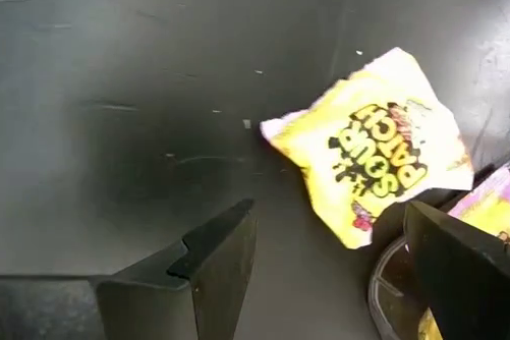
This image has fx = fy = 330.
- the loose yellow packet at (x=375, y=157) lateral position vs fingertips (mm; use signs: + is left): -17
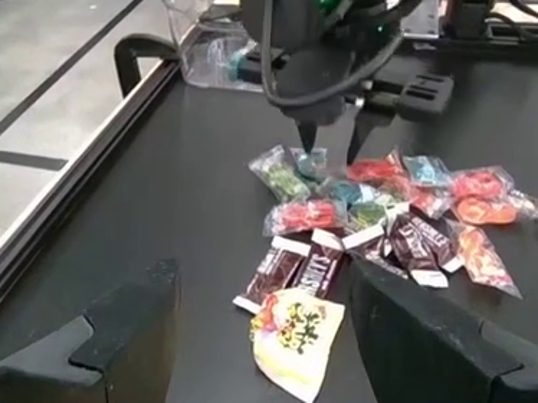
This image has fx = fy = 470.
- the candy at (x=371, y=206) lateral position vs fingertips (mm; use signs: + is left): -115
